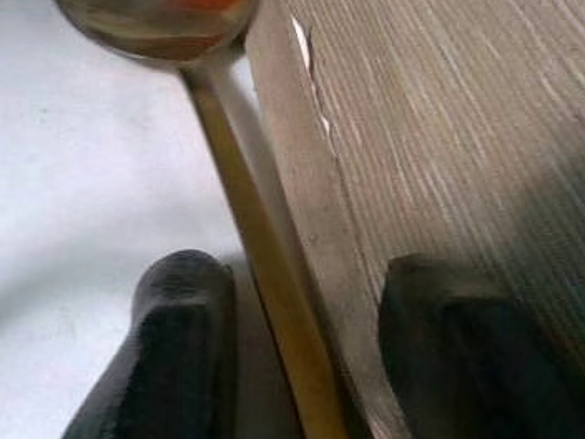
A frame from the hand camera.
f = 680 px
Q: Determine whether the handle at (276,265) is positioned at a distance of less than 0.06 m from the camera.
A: nope
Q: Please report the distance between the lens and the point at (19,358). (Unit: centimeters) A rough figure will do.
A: ~10 cm
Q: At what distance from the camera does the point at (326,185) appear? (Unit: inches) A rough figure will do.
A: ~4 in
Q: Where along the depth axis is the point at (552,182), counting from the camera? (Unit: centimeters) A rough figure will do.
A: ~10 cm
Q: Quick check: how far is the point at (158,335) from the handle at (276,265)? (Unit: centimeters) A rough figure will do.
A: ~4 cm
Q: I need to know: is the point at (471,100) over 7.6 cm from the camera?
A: yep
